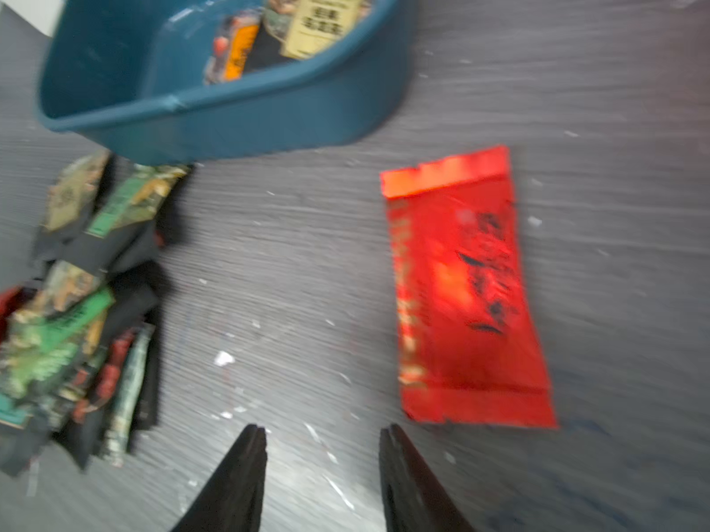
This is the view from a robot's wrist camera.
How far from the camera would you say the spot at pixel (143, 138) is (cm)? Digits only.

16.7

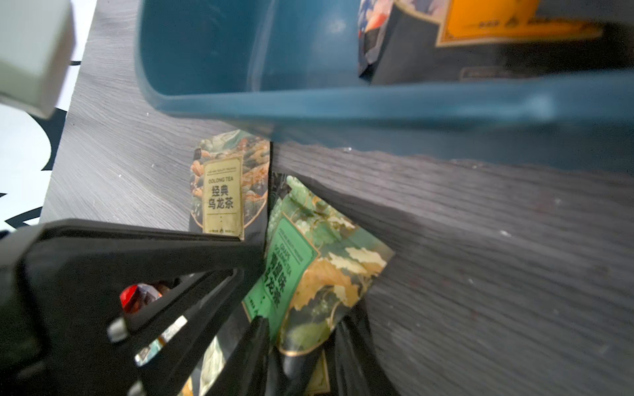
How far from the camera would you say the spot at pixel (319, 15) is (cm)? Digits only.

12.0

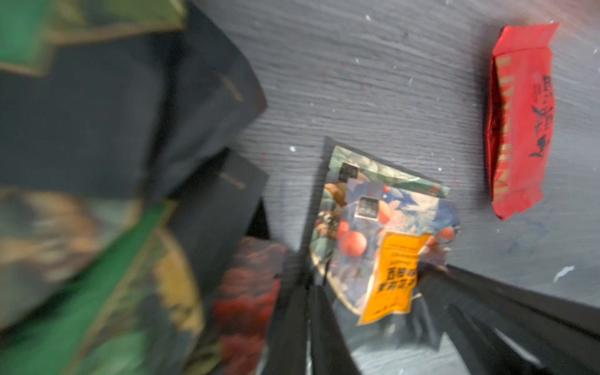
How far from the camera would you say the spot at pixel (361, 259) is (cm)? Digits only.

9.3

